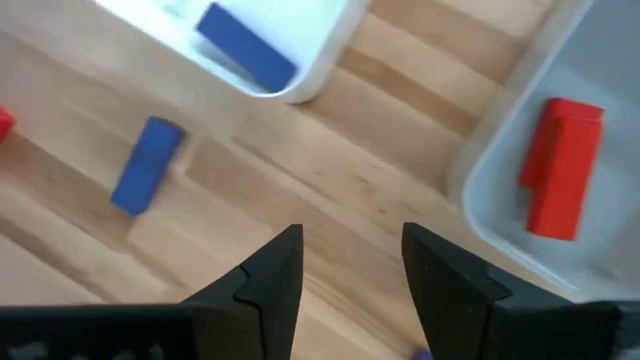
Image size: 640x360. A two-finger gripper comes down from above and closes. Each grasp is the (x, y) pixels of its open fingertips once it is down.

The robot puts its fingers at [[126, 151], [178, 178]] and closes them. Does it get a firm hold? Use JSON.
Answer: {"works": true}

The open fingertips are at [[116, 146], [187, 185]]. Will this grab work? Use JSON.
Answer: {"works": true}

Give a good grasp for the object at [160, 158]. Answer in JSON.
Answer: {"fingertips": [[127, 152], [176, 180]]}

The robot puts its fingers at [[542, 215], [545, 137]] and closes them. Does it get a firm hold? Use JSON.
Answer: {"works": false, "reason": "too_narrow"}

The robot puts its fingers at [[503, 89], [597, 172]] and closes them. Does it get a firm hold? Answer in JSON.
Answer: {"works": false, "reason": "blocked"}

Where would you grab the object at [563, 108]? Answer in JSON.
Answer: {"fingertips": [[501, 157], [590, 184]]}

